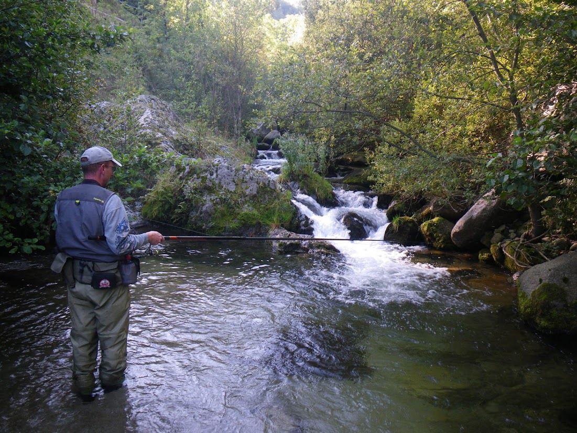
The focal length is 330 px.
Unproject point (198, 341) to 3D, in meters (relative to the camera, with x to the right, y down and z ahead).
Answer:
(-1.32, 1.82, 4.84)

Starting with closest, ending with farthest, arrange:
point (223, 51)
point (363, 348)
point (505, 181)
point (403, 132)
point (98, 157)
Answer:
point (98, 157), point (505, 181), point (363, 348), point (403, 132), point (223, 51)

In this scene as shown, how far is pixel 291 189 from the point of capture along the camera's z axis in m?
14.5

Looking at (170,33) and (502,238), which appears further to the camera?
(170,33)

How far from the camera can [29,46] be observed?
164 inches

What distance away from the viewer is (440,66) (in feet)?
24.3

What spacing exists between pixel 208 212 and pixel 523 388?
9.29 meters

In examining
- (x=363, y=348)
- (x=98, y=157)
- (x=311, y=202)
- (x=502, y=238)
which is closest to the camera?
(x=98, y=157)

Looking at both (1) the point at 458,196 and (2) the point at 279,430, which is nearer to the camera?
(2) the point at 279,430

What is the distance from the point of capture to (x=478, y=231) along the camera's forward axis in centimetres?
984

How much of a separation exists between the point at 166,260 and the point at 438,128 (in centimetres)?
822

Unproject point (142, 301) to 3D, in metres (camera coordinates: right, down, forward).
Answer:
(-2.65, 1.54, 6.01)

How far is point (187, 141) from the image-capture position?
15.1 m

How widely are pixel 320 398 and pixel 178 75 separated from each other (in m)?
24.0

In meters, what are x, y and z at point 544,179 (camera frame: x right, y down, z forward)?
(5.14, -0.74, 6.65)

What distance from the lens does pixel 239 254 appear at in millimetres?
9688

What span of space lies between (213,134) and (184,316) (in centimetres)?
1553

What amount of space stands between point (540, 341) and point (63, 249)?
22.1 ft

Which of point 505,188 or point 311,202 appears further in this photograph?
point 311,202

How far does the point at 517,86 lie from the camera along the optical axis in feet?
20.4

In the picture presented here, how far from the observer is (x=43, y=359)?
4113mm

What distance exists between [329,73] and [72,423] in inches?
285

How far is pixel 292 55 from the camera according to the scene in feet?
25.1
